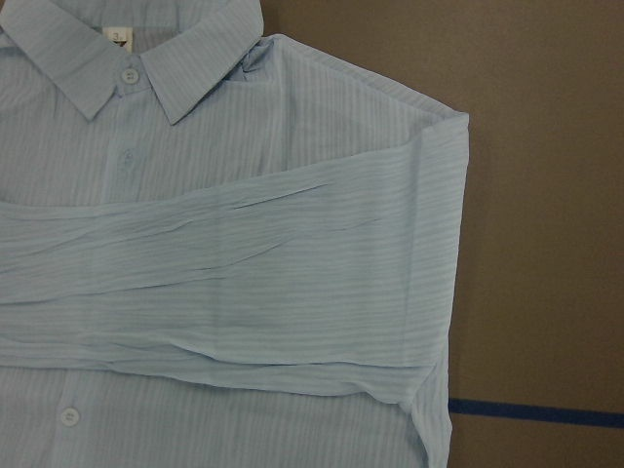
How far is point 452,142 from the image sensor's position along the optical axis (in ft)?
1.042

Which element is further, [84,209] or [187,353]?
[84,209]

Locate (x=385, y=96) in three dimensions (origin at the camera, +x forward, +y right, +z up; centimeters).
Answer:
(34.8, 5.6, 10.5)

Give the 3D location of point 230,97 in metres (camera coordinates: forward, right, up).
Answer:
(0.351, -0.064, 0.105)

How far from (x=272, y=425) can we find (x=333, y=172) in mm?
185

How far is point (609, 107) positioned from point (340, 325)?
10.39 inches

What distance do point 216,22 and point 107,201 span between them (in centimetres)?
16.4

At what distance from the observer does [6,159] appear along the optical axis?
0.347 metres

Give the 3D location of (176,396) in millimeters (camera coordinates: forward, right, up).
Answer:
(313, -95, -114)

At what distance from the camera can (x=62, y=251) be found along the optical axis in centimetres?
33.3

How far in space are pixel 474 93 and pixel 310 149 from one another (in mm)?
134

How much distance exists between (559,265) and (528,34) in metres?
0.183

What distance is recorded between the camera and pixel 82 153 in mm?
347

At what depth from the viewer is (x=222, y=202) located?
1.105 feet

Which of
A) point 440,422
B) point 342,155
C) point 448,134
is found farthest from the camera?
point 342,155

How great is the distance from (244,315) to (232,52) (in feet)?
0.663

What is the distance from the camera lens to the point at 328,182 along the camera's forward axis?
33.7 cm

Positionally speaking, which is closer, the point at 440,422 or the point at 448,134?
the point at 440,422

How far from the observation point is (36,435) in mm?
312

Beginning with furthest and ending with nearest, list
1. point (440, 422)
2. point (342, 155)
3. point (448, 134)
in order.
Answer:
point (342, 155), point (448, 134), point (440, 422)

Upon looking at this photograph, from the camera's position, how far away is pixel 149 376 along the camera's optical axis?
0.316 metres

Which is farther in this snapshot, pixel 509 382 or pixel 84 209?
pixel 84 209

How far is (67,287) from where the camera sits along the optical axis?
0.328 meters
